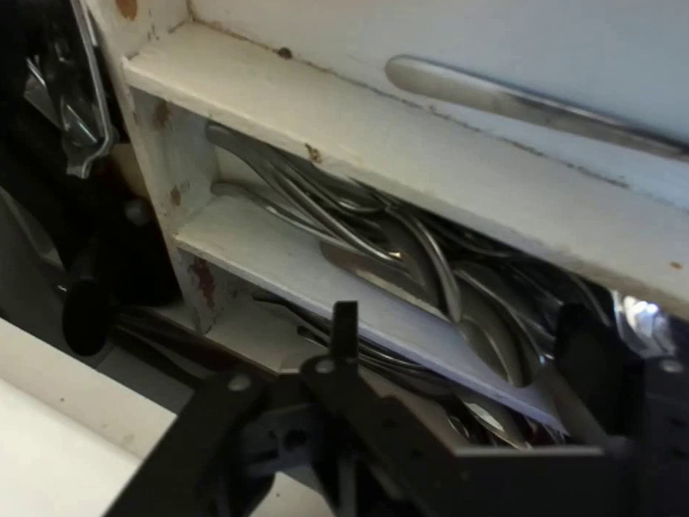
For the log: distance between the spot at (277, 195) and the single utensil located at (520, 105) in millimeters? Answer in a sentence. They're about 113 mm apart.
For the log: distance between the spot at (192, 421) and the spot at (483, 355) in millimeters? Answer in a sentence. They're about 134 mm apart.
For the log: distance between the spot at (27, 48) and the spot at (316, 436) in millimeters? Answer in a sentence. They're about 160 mm apart.
